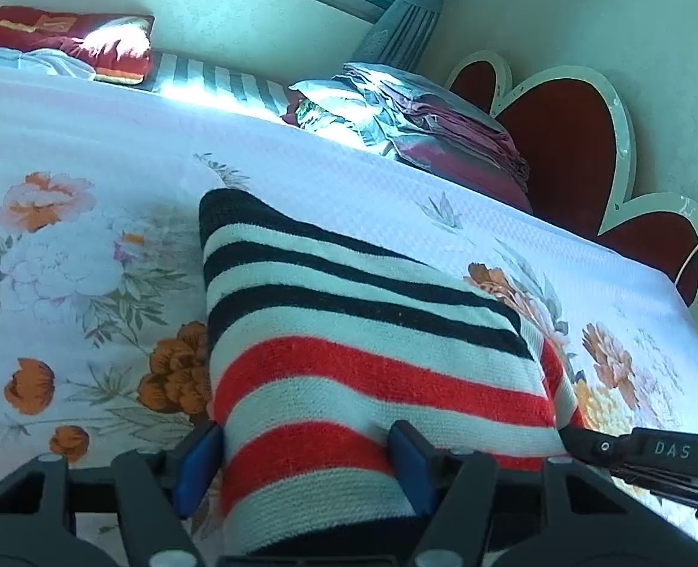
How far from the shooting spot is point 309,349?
0.491ft

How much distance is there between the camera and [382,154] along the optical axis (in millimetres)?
980

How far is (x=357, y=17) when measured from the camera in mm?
1618

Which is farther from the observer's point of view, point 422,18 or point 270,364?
point 422,18

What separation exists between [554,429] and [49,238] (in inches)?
10.76

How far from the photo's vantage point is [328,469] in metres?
0.12

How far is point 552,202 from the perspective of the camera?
4.284 feet

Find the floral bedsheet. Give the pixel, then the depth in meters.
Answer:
(14, 157), 0.232 meters

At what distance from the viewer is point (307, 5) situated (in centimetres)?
152.7

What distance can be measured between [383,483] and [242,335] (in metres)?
0.07

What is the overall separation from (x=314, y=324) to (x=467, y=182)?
34.71 inches

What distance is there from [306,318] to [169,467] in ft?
0.26

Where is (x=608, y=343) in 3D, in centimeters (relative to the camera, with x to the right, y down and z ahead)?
(28.9, 5.9, 43.8)

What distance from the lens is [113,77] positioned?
1029mm

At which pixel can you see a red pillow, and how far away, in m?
(75, 37), 1.024 m

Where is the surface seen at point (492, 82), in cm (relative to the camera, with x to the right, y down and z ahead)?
(58.0, -80.9, 161.8)

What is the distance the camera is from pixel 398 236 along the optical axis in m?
0.38

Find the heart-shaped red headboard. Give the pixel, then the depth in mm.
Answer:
(560, 139), 1307 mm

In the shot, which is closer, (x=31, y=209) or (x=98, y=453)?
(x=98, y=453)
